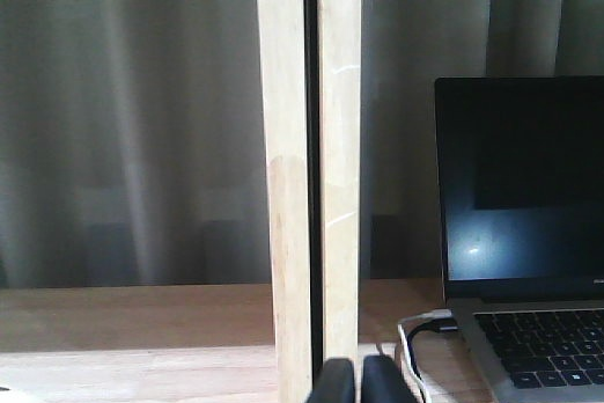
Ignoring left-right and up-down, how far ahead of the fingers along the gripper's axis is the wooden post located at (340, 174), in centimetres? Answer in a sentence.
Moving straight along its axis, the tool tip reaches the level of the wooden post located at (340, 174) after 15.5 centimetres.
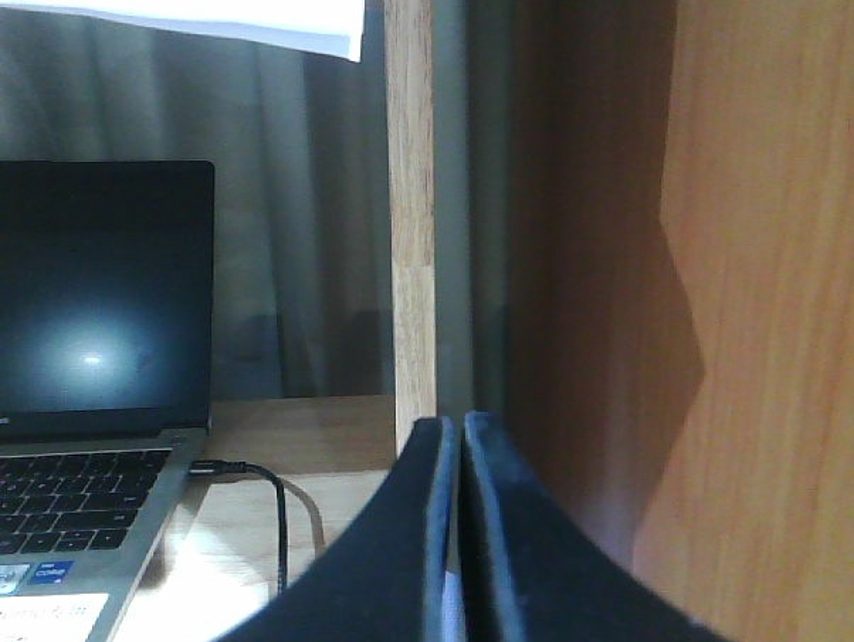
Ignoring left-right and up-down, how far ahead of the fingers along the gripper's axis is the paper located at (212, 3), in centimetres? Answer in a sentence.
Moving straight along its axis, the tool tip reaches the level of the paper located at (212, 3) after 11.4 centimetres.
